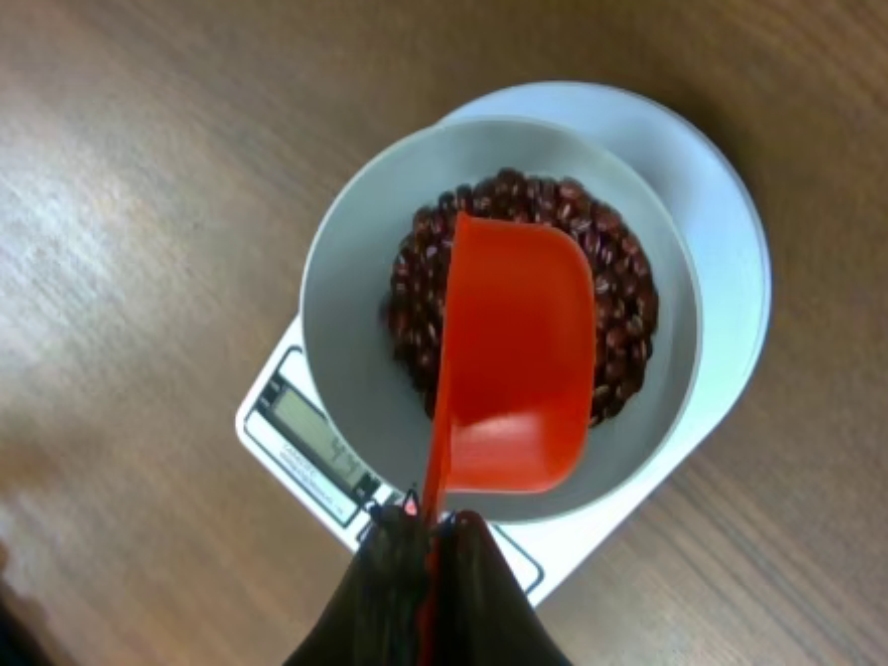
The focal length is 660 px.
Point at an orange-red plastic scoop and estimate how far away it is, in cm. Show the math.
Position in the image: (516, 375)
Edges: (502, 491), (531, 225)
Span in pixels = √((531 − 502)² + (491 − 225)²) = 268 px
Actual span ≈ 5.7 cm
Distance = focal length × actual span / span in pixels = 660 × 5.7 / 268 = 14.0 cm
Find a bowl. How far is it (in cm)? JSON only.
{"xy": [454, 153], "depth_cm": 20.5}
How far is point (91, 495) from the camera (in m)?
0.36
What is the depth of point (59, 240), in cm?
34.9
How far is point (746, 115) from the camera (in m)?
0.24
